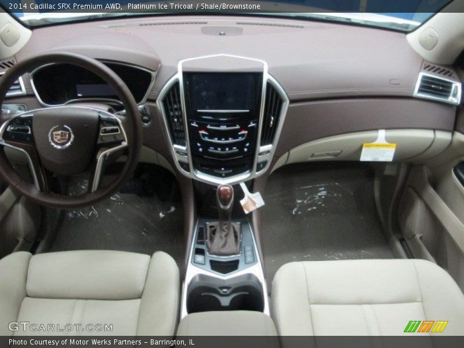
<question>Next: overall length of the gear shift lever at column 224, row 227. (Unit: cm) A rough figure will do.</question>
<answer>20 cm</answer>
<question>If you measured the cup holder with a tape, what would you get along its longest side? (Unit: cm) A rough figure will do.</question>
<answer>20 cm</answer>
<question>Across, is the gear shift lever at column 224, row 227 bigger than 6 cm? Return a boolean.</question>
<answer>true</answer>
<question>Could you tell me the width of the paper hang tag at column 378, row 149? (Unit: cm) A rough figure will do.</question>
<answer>11 cm</answer>
